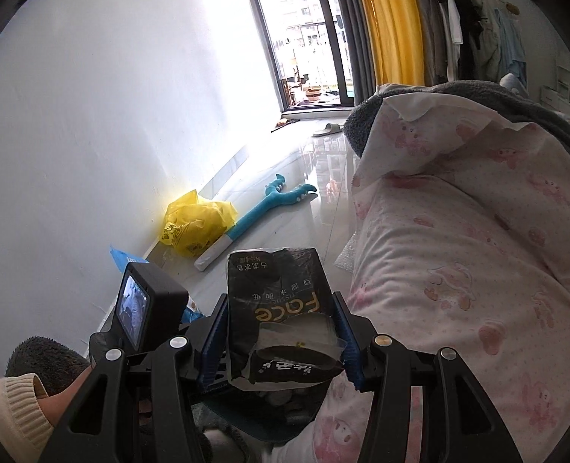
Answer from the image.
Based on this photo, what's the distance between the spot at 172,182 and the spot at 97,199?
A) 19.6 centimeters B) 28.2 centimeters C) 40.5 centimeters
C
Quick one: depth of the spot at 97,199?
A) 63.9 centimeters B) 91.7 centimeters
A
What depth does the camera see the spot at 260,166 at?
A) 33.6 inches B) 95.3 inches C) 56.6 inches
C
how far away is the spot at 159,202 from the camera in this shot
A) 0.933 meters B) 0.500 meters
A
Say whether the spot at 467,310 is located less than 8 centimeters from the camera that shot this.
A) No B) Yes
A
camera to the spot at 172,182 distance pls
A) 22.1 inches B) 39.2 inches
B
